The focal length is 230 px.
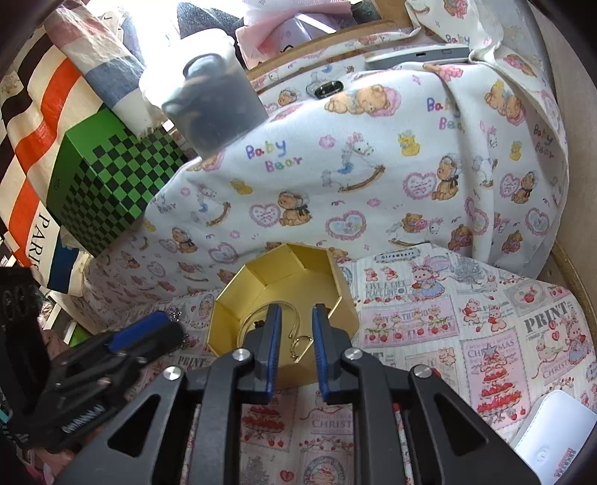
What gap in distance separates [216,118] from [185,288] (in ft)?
0.815

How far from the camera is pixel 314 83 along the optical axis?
0.184 metres

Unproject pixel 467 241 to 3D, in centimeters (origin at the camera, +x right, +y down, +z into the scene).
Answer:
(16.9, -1.0, 18.0)

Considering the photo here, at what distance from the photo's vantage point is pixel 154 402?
1.98 inches

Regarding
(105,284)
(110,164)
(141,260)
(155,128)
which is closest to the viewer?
(110,164)

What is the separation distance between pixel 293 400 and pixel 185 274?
218mm

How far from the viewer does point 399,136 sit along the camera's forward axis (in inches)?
5.03

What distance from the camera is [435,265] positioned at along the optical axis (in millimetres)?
173

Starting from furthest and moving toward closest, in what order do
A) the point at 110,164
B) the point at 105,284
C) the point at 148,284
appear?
the point at 105,284 > the point at 148,284 > the point at 110,164

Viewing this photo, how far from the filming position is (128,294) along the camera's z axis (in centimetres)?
36.1

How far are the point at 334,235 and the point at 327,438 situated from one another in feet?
0.542

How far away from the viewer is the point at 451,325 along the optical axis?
0.432ft

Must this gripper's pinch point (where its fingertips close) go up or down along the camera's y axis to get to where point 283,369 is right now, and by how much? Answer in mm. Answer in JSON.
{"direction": "down", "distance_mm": 36}

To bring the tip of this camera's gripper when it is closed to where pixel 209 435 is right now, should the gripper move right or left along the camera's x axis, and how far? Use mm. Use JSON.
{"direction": "left", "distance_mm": 23}

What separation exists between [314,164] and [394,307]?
4.80 inches

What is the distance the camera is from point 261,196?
183 mm

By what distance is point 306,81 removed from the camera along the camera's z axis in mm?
191

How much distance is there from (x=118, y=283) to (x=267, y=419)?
38.3 centimetres

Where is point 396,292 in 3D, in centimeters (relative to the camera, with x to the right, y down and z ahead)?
(8.0, 3.3, 17.2)

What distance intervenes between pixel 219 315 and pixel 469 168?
24.7 centimetres

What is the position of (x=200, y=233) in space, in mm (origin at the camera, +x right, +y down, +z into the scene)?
(-101, -19, 223)

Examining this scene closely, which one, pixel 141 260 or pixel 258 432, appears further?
pixel 141 260

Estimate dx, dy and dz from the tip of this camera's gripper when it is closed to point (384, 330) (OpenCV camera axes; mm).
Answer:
(63, 21, 22)

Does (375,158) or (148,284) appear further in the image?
(148,284)

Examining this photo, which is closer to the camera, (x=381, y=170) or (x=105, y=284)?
(x=381, y=170)

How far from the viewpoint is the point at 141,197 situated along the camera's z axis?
19.9 centimetres

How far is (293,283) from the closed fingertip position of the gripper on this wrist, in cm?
9.8
